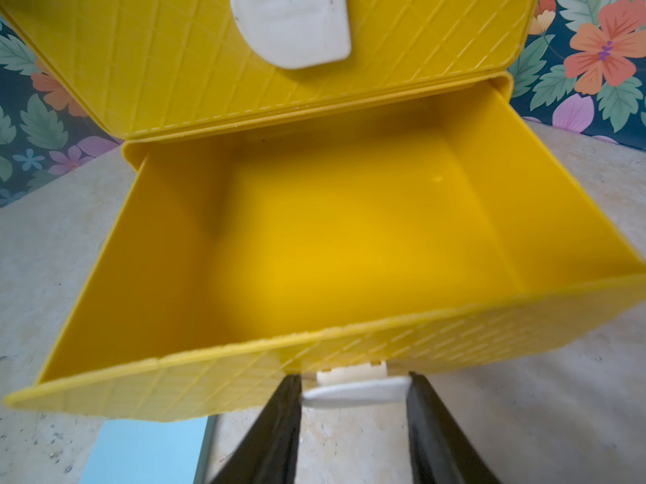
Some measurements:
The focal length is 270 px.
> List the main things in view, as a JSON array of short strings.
["open yellow container", "white handle on the container's front", "white handle above the opening", "dark gripper fingers", "light blue flat object", "floral-patterned backdrop", "pale tabletop"]
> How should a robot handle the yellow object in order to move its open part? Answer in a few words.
Grip the front tab and move gently.
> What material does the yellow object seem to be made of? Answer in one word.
Plastic
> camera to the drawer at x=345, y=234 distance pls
I'd say 6.4 inches.
